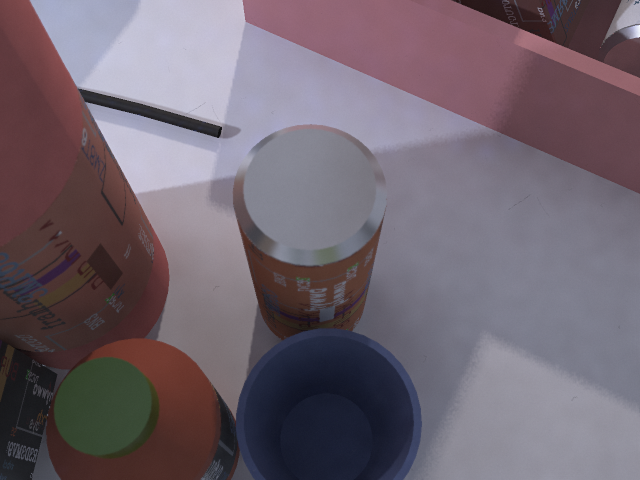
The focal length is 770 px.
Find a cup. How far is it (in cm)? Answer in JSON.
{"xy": [328, 411], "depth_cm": 36.3}
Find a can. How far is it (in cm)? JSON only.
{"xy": [310, 226], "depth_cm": 25.6}
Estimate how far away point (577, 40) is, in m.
0.438
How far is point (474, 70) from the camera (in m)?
0.383
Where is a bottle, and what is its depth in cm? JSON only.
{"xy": [140, 418], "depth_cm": 23.7}
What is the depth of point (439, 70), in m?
0.397
